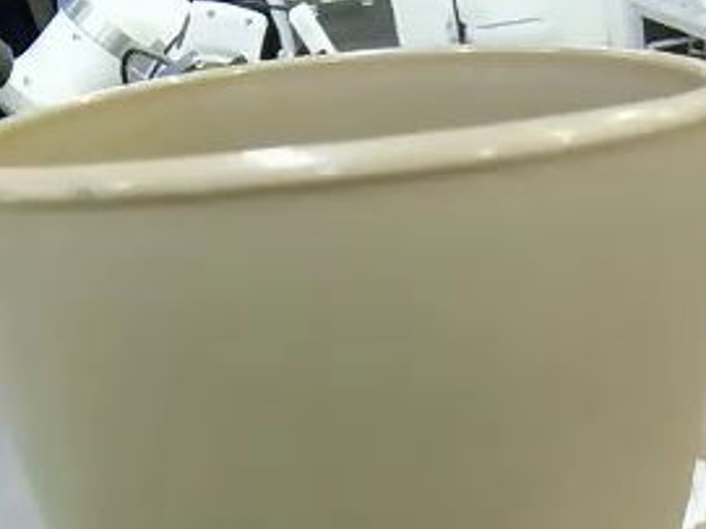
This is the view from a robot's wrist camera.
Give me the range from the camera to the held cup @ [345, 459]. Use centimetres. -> Estimated at 7 centimetres.
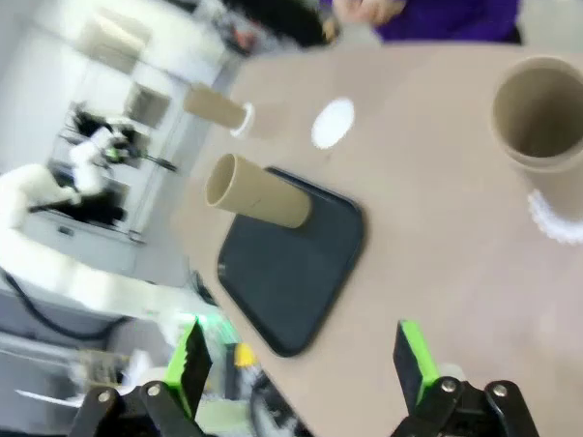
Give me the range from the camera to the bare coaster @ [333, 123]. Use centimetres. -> Estimated at 61 centimetres.
